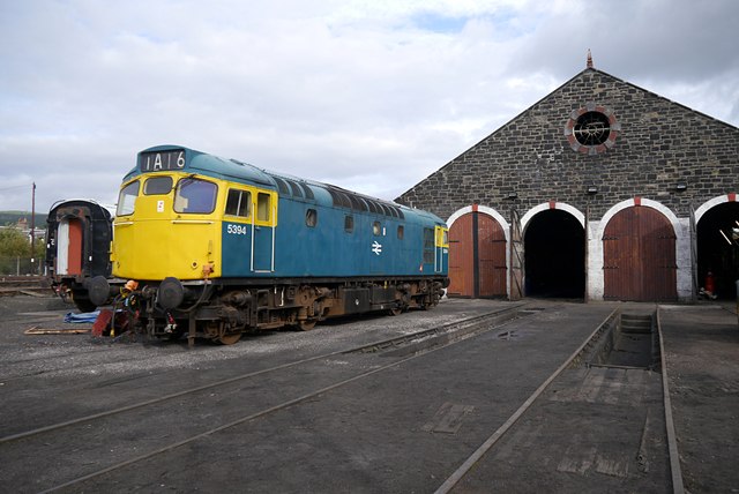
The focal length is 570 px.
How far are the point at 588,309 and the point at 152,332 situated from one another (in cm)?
1494

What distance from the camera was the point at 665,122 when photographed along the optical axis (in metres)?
23.1

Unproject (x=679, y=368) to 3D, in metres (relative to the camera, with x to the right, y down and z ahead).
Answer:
(4.76, 1.87, 8.73)

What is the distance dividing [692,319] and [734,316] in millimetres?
1876

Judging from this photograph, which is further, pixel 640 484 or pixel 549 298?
pixel 549 298

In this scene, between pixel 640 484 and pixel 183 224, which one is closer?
pixel 640 484

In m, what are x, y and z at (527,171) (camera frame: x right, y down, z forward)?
(6.97, -3.34, 25.12)

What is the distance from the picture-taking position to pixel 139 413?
5.92m

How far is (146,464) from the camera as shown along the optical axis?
4.45 metres

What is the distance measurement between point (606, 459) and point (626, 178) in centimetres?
2126

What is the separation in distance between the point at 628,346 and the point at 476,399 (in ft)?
33.7

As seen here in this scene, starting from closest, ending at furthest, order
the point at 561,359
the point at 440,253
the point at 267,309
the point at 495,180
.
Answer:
the point at 561,359 < the point at 267,309 < the point at 440,253 < the point at 495,180

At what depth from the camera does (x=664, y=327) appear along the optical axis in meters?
14.4

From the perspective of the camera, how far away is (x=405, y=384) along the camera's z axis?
7379 mm

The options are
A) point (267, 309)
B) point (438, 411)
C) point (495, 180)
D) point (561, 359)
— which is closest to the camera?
point (438, 411)

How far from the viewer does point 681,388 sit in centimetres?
739

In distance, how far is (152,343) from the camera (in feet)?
35.6

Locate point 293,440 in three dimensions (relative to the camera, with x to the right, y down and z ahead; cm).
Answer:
(-68, 173, 508)

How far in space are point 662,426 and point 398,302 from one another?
40.1 feet

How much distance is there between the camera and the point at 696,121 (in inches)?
891

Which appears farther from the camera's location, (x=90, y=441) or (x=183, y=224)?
(x=183, y=224)

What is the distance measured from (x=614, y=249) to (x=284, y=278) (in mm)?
16763

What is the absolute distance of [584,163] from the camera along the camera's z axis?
2414 centimetres
